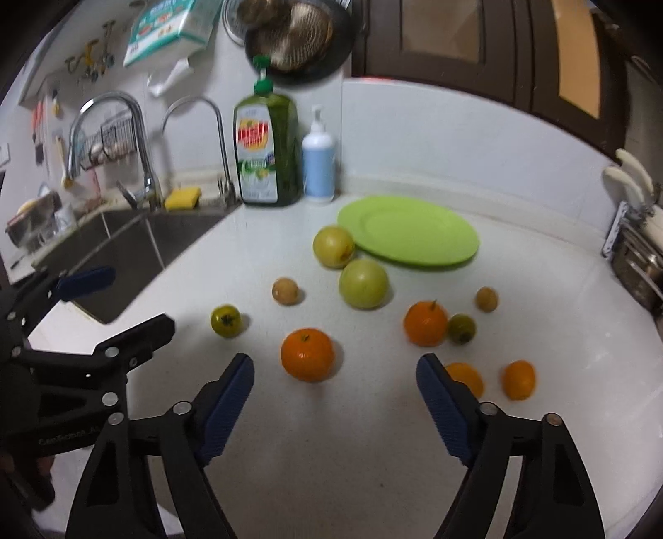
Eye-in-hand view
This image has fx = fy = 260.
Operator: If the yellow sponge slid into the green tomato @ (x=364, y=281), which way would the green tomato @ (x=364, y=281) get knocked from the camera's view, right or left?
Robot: right
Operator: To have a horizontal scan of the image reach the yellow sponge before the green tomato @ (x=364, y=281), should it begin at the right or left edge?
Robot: left
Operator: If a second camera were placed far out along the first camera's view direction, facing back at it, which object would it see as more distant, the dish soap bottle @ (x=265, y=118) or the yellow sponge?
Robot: the dish soap bottle
